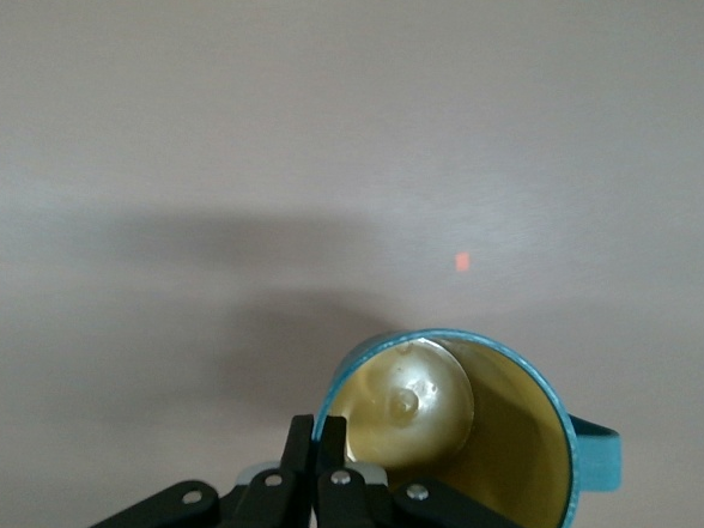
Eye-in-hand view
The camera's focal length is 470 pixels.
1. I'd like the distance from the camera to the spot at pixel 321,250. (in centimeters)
It's 27.6 centimeters away.
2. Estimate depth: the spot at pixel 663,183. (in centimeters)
27.4 centimeters or so.
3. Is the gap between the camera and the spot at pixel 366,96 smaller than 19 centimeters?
No.
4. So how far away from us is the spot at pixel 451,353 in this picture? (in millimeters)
221 millimeters.
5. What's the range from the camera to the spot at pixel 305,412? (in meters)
Depth: 0.282 meters.
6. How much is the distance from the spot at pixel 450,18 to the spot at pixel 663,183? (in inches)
Looks like 6.3 inches.
